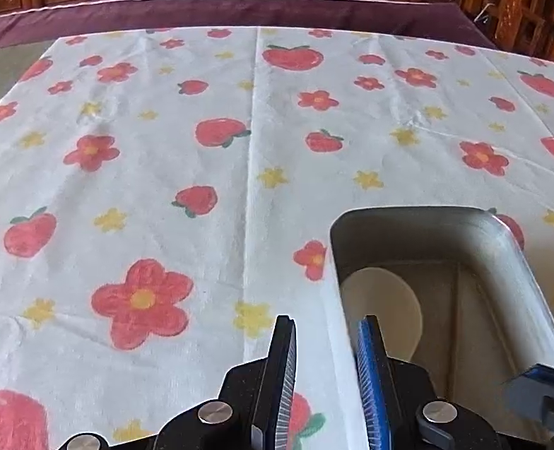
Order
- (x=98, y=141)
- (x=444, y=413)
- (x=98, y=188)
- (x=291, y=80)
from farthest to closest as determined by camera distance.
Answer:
(x=291, y=80), (x=98, y=141), (x=98, y=188), (x=444, y=413)

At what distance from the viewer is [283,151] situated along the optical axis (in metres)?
0.391

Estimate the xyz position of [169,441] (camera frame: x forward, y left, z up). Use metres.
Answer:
(0.072, 0.021, -0.040)

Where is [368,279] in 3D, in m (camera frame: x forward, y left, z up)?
(0.252, -0.054, -0.032)

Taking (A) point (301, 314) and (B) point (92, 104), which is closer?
(A) point (301, 314)

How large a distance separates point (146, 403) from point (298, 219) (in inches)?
6.91

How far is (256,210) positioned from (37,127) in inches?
10.93

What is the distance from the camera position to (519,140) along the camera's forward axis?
428mm

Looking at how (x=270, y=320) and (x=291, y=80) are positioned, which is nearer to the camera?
(x=270, y=320)

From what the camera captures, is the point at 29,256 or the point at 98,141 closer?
the point at 29,256

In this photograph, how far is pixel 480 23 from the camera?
1032 mm

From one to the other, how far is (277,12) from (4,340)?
957mm

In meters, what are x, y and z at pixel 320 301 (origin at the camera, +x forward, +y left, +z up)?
(0.279, -0.028, -0.050)

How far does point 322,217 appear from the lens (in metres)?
0.333

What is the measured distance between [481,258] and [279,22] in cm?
82.0

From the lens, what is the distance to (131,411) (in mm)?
222

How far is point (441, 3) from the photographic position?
1.112 m

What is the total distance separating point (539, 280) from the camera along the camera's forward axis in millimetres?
290

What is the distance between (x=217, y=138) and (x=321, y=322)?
213mm

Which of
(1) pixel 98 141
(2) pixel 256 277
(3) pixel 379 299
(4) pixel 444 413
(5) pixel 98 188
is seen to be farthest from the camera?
(1) pixel 98 141

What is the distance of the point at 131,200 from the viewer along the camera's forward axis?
0.341m

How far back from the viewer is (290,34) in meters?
0.596

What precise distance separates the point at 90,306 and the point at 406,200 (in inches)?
10.14
